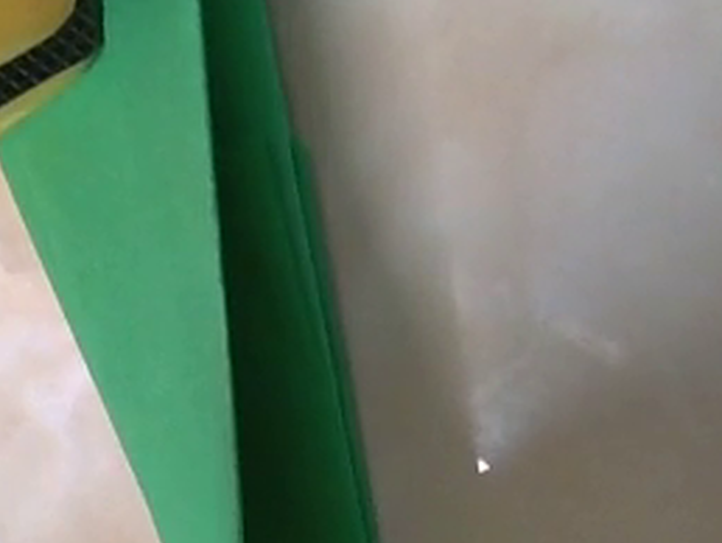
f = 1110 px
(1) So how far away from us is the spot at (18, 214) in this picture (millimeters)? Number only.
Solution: 114
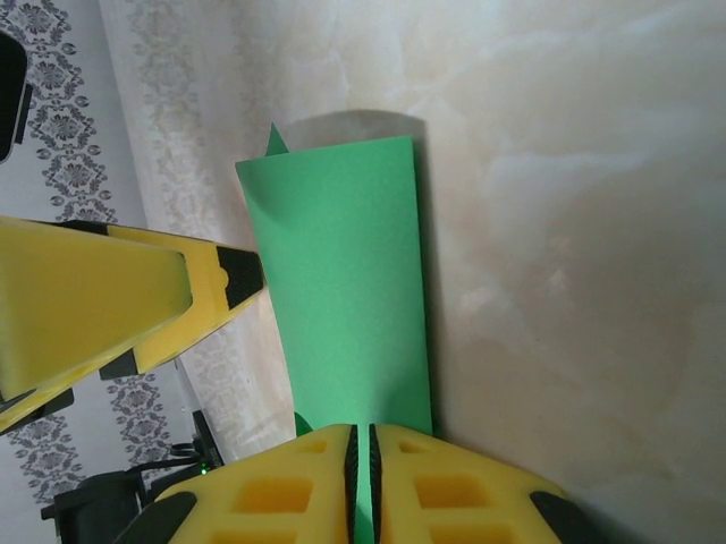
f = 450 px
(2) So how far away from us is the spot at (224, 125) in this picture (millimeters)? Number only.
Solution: 172
